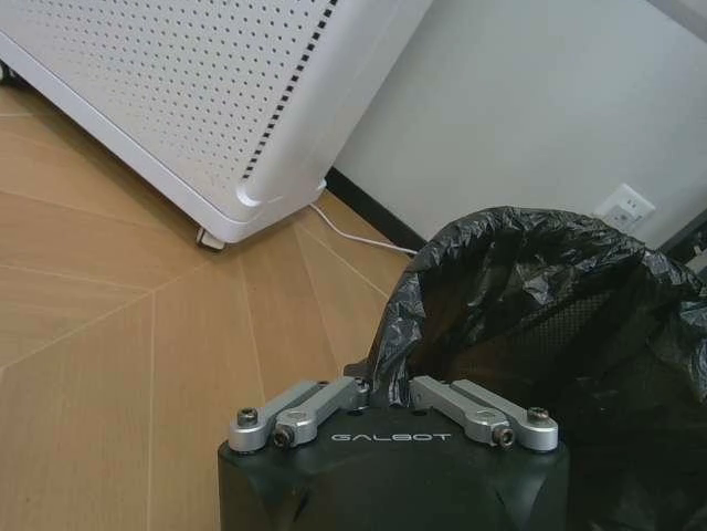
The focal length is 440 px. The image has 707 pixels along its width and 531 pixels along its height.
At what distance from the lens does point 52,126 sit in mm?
732

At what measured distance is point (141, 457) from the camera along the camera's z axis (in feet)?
1.45

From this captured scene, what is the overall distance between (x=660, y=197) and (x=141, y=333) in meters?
0.98

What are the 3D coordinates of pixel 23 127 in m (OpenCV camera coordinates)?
(-0.533, -0.233, 0.693)

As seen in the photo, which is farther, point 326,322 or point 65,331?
point 326,322

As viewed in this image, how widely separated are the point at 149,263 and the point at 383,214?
61.2 centimetres

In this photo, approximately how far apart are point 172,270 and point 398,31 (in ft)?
1.62

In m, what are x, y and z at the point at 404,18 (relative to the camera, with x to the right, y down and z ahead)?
(0.072, -0.373, 0.634)

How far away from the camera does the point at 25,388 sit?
0.43 m

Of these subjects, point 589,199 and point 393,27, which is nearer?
point 393,27

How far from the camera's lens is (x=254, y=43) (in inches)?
20.99

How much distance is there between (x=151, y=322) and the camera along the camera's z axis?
566 mm

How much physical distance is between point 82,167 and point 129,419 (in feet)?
1.48

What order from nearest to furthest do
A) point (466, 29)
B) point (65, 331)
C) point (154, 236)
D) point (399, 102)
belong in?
1. point (65, 331)
2. point (154, 236)
3. point (466, 29)
4. point (399, 102)

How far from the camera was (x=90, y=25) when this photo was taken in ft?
2.00

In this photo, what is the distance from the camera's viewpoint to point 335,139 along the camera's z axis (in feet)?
2.50

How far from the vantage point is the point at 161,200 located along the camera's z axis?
75.2 cm

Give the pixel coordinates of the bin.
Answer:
(552, 299)
